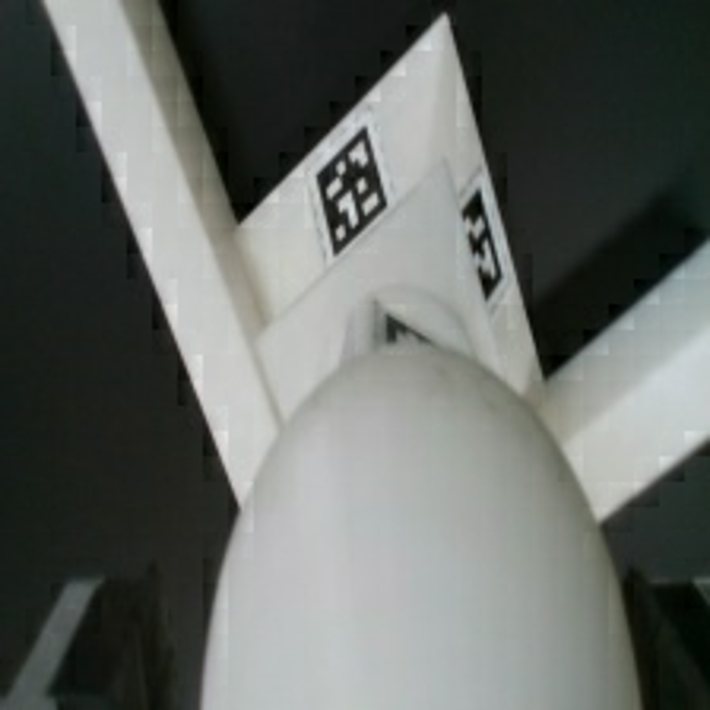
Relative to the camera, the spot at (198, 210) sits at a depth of 16.2 cm.
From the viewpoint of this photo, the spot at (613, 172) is 18.4 cm away.
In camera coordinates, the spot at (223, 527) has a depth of 21.5 cm.
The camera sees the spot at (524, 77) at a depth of 17.9 cm.
